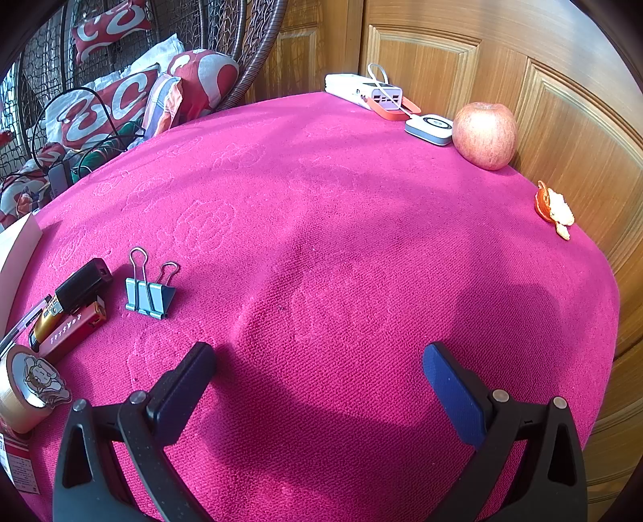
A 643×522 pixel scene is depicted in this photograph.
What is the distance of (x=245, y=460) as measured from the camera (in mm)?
81

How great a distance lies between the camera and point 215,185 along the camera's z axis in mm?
197

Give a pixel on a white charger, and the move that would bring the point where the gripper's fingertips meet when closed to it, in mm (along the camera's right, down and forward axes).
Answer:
[364, 90], offset (69, -317, 176)

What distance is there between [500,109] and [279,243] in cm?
27.4

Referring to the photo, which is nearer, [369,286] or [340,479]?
[340,479]

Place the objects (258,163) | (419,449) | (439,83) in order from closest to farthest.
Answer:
(419,449), (258,163), (439,83)

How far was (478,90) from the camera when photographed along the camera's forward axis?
0.744 feet

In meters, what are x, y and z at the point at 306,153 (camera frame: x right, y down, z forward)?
(-0.013, -0.117, 0.226)

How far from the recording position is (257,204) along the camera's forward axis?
178 millimetres

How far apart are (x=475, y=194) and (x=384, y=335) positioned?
0.172 meters

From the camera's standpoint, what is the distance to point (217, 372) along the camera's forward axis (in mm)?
105

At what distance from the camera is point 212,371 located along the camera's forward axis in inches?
3.98

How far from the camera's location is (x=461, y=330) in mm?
118

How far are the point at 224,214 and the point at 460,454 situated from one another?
0.692ft

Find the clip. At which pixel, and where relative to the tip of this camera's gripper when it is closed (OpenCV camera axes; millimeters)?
(149,295), offset (-98, -23, -13)

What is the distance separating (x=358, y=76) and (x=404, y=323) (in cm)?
46.5

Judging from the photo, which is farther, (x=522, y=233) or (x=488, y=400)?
(x=522, y=233)

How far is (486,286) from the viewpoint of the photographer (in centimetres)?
13.3

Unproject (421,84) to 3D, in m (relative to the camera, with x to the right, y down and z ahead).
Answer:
(0.171, -0.312, 0.299)

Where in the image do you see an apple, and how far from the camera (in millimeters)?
(484, 135), 187 millimeters
